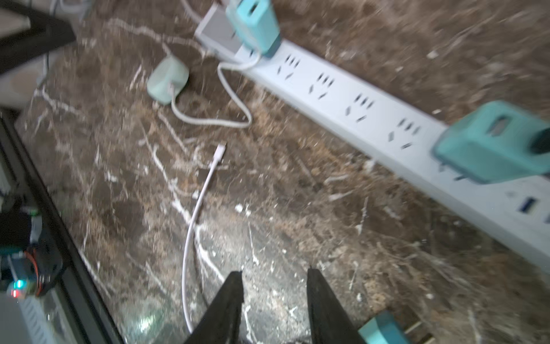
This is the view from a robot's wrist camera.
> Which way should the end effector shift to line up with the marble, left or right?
right
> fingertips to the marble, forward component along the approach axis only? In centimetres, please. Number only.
11
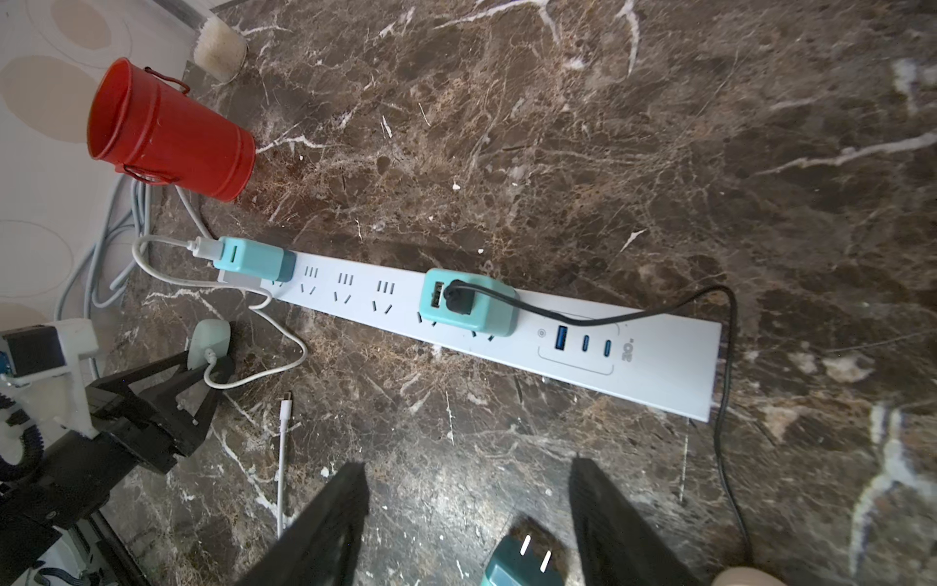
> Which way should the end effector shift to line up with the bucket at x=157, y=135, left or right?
left
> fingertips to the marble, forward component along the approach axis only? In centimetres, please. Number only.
16
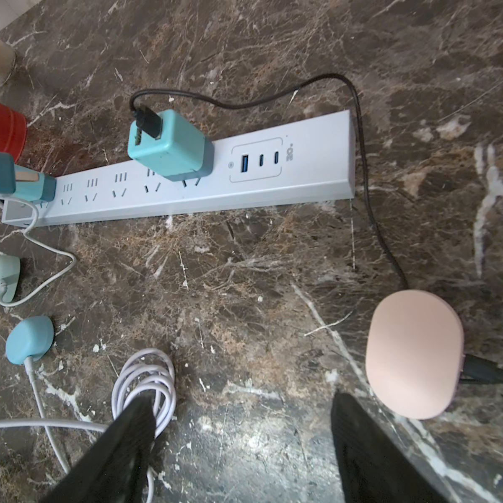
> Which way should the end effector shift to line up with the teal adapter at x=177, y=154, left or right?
left
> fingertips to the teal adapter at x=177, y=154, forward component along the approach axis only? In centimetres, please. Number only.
12
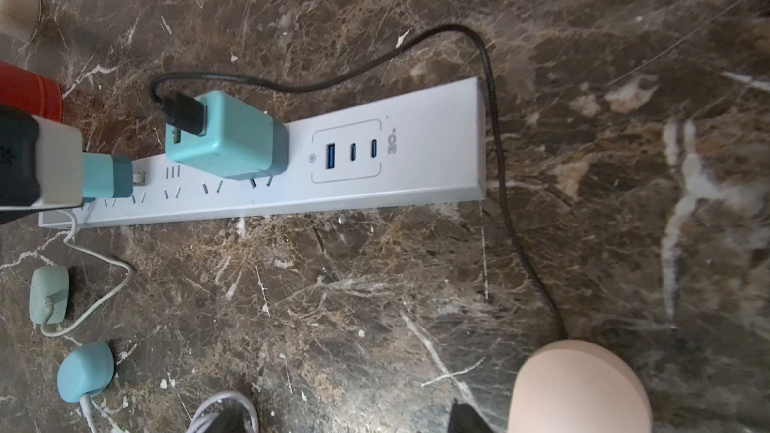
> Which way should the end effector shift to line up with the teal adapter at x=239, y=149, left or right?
left
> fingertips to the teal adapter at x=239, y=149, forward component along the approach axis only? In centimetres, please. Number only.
9
